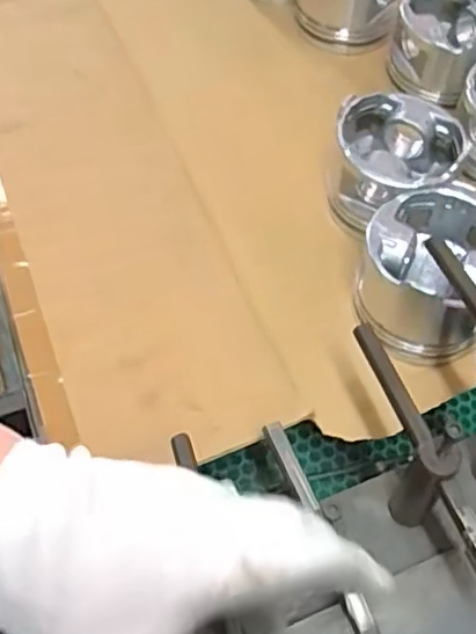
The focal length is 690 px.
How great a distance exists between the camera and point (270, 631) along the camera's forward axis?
38.2 cm

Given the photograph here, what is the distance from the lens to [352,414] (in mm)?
484

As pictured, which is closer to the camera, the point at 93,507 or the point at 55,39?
the point at 93,507

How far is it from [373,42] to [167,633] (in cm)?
61.5

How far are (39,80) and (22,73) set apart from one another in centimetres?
2.0

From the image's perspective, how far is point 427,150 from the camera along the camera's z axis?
560mm

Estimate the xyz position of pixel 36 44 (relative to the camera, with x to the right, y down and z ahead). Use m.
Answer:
(-0.210, -0.286, 0.730)

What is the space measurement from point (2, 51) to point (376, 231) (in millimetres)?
463

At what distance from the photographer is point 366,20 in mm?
676

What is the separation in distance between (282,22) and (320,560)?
0.627 meters

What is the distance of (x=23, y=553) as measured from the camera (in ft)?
0.858

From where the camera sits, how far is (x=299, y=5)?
28.26 inches

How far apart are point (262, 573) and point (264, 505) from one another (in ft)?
0.112

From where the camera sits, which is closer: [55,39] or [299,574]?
[299,574]

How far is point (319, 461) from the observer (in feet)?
1.880

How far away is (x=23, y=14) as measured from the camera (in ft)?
2.464

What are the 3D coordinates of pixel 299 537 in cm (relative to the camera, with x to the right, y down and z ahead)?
(2.5, 8.9, 28.5)

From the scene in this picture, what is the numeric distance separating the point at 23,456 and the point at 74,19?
60.7 centimetres

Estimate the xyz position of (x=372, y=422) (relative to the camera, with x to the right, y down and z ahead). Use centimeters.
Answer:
(9.4, 7.3, 48.0)

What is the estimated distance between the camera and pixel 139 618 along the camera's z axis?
25.7cm
